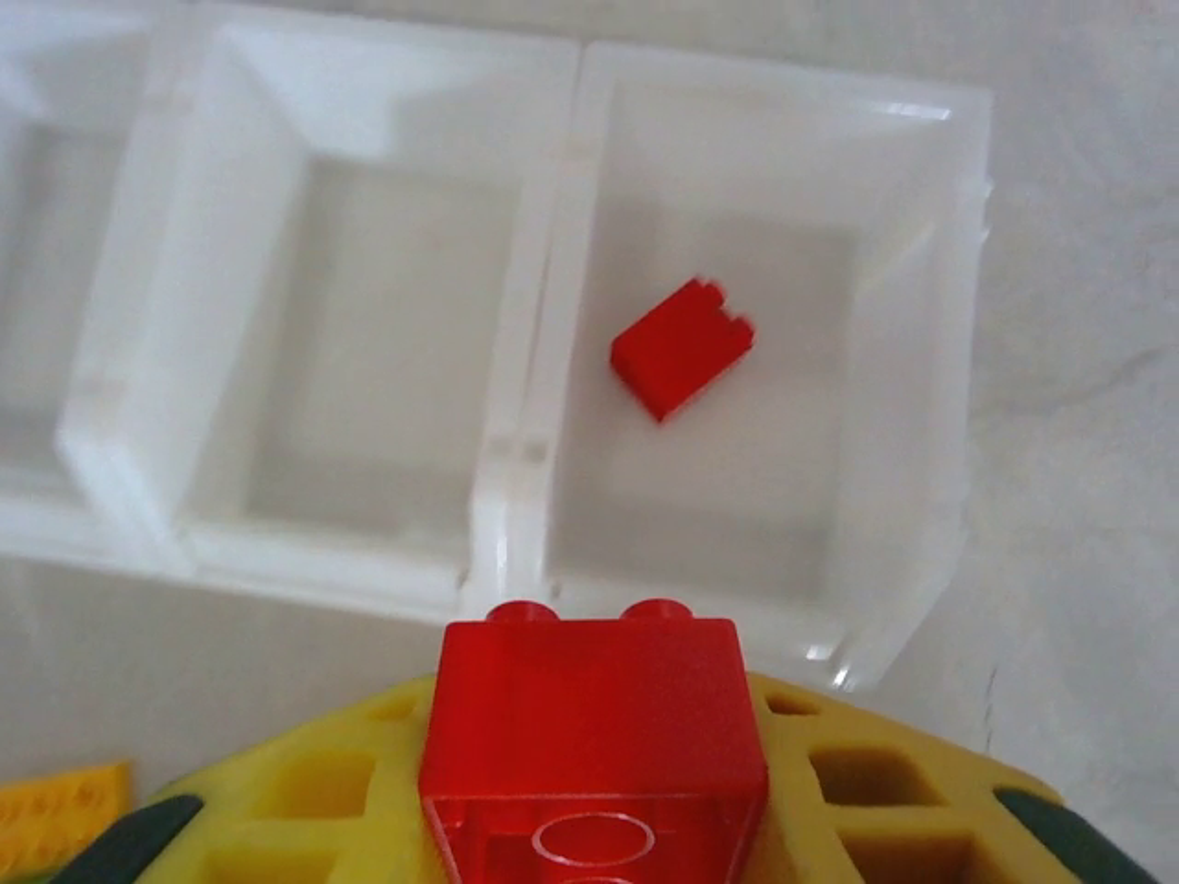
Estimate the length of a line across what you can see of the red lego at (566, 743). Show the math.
Actual size ≈ 3.0 cm
Edge pixels: (426, 743), (759, 743)
Apparent size = 759 − 426 = 333 px
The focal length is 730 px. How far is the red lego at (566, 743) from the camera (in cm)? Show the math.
Depth = focal length × actual size / apparent size = 730 × 3.0 / 333 = 6.6 cm
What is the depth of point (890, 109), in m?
0.210
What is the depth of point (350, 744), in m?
0.071
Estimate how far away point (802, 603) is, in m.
0.265
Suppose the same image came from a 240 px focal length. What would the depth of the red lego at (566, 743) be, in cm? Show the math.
Depth = focal length × actual size / apparent size = 240 × 3.0 / 333 = 2.2 cm
